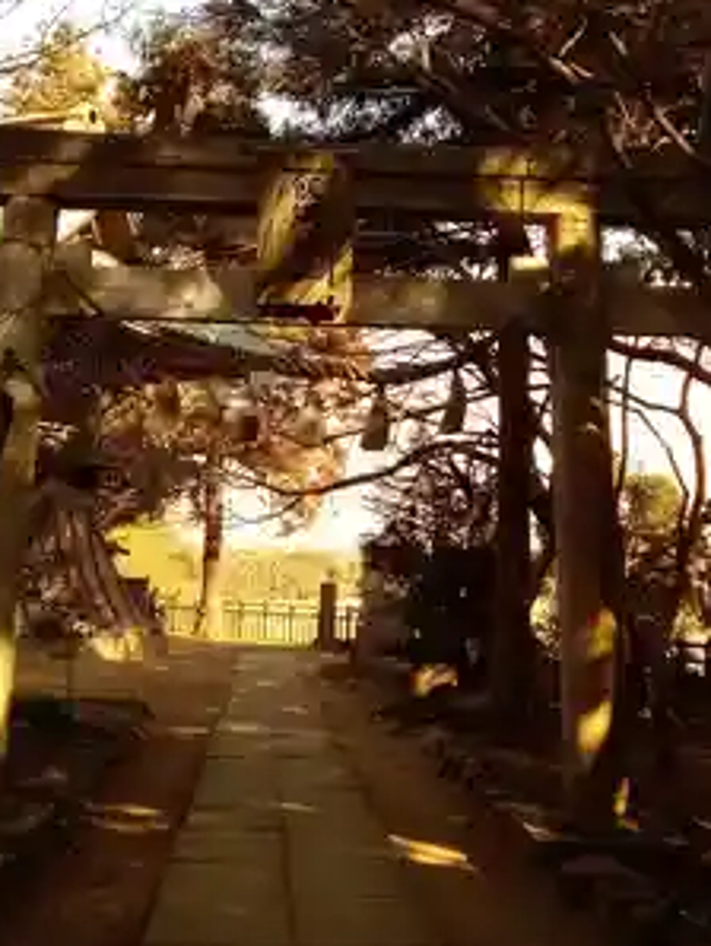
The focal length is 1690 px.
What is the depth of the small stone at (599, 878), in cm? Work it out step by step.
Opposite edges: (560, 868), (651, 886)
True size ≈ 44.1 cm
Size in pixels = √((651 − 560)² + (886 − 868)²) = 93 px
Depth = focal length × true size / size in pixels = 1690 × 44.1 / 93 = 801.4 cm
